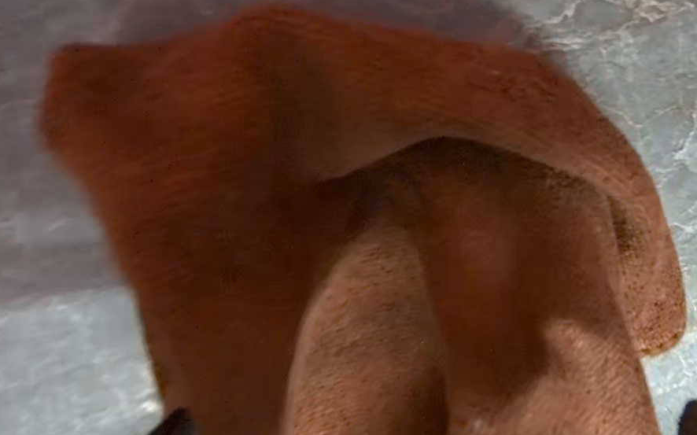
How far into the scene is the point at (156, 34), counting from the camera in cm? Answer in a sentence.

It's about 11.4 cm away.

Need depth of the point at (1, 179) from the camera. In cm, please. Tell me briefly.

Depth: 12.2 cm.

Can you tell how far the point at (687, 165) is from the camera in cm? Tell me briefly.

13.4 cm or so.

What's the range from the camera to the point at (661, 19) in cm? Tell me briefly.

Approximately 12.0 cm.

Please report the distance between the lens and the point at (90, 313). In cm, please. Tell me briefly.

Looks like 13.4 cm.

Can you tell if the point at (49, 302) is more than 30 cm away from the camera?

No.

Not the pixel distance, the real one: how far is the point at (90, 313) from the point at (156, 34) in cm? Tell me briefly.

roughly 6.0 cm

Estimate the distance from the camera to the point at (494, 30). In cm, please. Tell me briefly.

11.8 cm or so.

